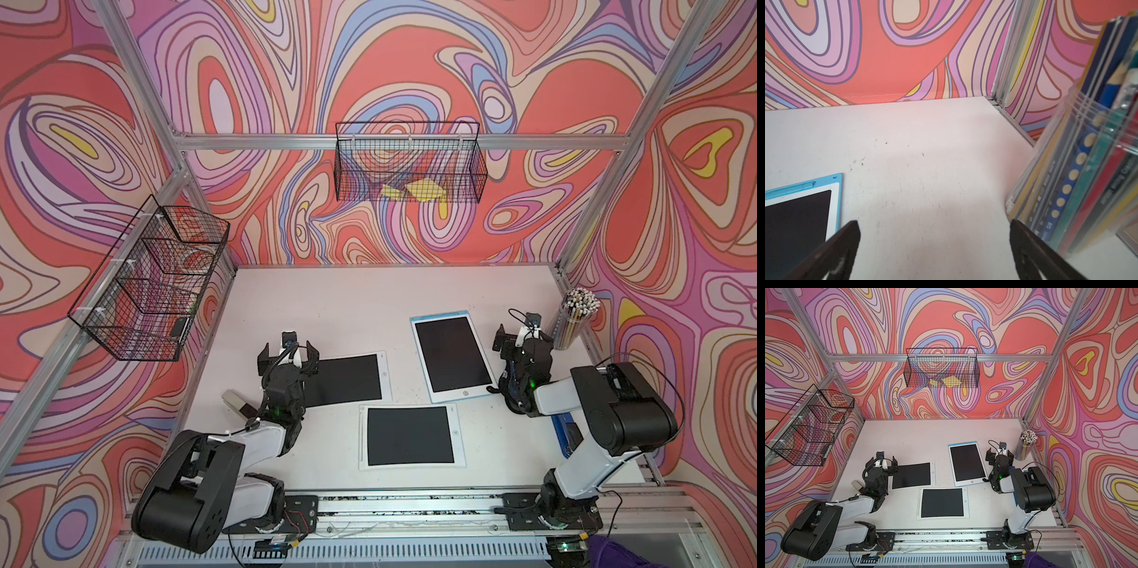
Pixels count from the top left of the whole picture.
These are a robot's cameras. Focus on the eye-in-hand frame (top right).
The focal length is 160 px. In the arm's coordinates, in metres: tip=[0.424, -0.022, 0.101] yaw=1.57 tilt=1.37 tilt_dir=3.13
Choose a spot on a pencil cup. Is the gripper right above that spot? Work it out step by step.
Pencil cup: pixel (1095, 169)
Going straight down, the gripper lands at: (934, 275)
Offset right in the picture ≈ 0.106 m
Offset up in the picture ≈ 0.031 m
Picture right, in the arm's axes = (cos(yaw), sin(yaw)) = (cos(1.57), sin(1.57)) = (0.001, 1.000)
Picture up, in the arm's axes = (-sin(yaw), cos(yaw)) = (-1.000, 0.001)
Move = offset right · picture right + offset up · picture up = 0.106 · (0.001, 1.000) + 0.031 · (-1.000, 0.001) = (-0.031, 0.106) m
New position = tip + move = (0.424, -0.022) + (-0.031, 0.106) = (0.393, 0.084) m
Distance to move = √((-0.031)² + 0.106²) = 0.110 m
Lined up (within 0.02 m)? 0.110 ≥ 0.02, so no
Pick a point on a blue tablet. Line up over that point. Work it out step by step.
Blue tablet: pixel (775, 218)
Going straight down, the gripper lands at: (934, 275)
Offset right in the picture ≈ -0.184 m
Offset up in the picture ≈ 0.044 m
Picture right, in the arm's axes = (cos(yaw), sin(yaw)) = (cos(1.57), sin(1.57)) = (0.001, 1.000)
Picture up, in the arm's axes = (-sin(yaw), cos(yaw)) = (-1.000, 0.001)
Move = offset right · picture right + offset up · picture up = -0.184 · (0.001, 1.000) + 0.044 · (-1.000, 0.001) = (-0.044, -0.184) m
New position = tip + move = (0.424, -0.022) + (-0.044, -0.184) = (0.380, -0.206) m
Distance to move = √((-0.044)² + (-0.184)²) = 0.189 m
Lined up before the move (within 0.02 m)? 0.189 ≥ 0.02, so no
